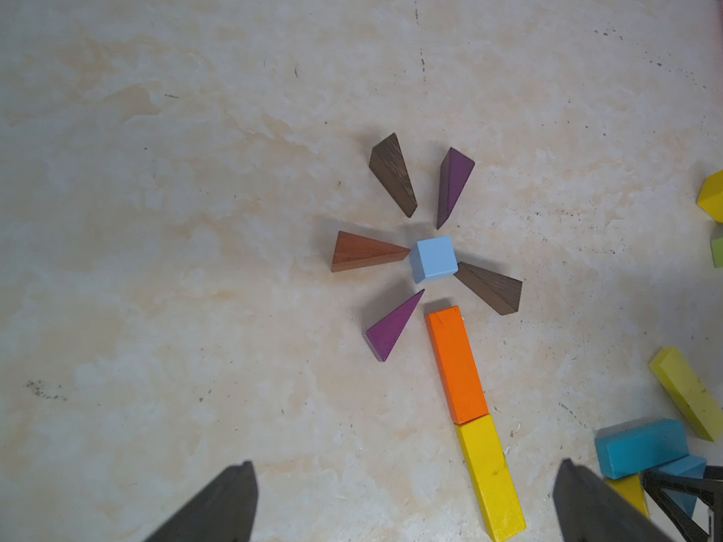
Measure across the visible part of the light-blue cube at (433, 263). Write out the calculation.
True size ≈ 3.2 cm
Opposite edges: (427, 239), (437, 279)
Apparent size = √((437 - 427)² + (279 - 239)²) = 41 px
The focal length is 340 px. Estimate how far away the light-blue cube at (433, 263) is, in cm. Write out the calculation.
Depth = focal length · true size / apparent size = 340 · 3.2 / 41 = 26.5 cm
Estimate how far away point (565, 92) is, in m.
0.369
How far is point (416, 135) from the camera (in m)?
0.320
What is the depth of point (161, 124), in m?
0.272
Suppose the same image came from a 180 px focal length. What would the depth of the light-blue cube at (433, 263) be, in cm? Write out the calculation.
Depth = focal length · true size / apparent size = 180 · 3.2 / 41 = 14.0 cm
